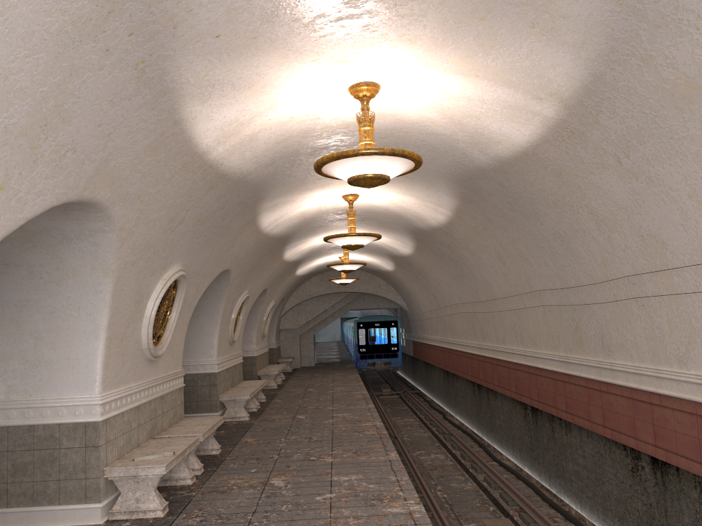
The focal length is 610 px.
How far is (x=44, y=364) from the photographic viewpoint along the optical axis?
6009 millimetres

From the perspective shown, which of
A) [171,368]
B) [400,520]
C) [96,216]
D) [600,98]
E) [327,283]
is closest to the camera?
[600,98]

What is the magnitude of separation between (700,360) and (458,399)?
38.9 feet

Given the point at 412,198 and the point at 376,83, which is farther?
the point at 412,198

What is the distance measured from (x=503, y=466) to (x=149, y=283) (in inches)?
302

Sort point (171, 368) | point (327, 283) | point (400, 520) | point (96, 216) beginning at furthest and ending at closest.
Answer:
point (327, 283), point (171, 368), point (400, 520), point (96, 216)

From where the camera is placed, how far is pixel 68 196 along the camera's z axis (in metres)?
4.33

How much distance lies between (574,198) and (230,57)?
388 centimetres

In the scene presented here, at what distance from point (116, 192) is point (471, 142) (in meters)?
3.79

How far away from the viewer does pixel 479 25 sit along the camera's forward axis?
4.41 m

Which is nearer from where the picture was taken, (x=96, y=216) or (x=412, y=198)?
(x=96, y=216)

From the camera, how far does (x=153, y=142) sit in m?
4.85

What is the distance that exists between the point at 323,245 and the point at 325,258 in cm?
334

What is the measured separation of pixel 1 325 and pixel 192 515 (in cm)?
265

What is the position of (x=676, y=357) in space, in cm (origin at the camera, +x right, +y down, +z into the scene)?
(309, 89, 577)

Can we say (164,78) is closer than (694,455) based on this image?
Yes

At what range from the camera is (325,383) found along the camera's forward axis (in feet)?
60.9

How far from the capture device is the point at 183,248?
24.7 ft

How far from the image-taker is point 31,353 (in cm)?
600

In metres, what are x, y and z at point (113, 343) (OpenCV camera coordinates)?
(-2.45, 0.83, 6.28)

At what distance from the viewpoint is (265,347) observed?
20432 millimetres

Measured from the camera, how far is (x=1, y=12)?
273 cm

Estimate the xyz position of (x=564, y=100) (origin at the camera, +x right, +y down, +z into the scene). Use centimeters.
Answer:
(176, -134, 500)
